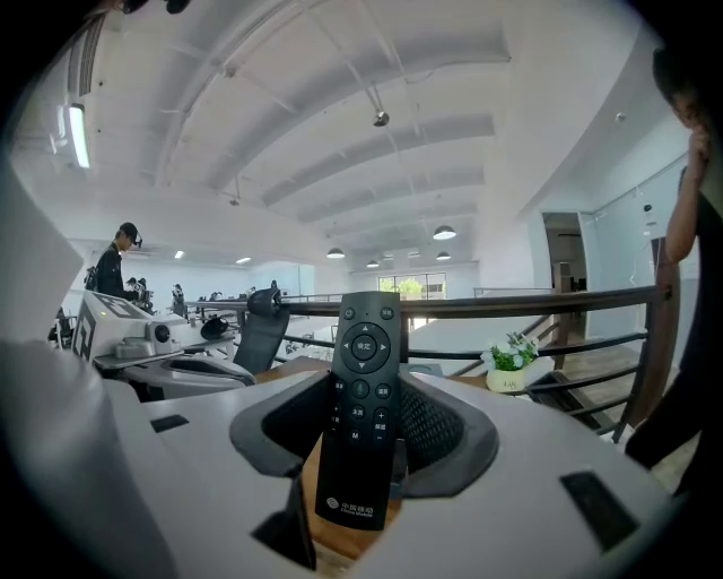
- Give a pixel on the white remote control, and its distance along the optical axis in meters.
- not visible
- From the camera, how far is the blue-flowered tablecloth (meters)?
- blue-flowered tablecloth not visible
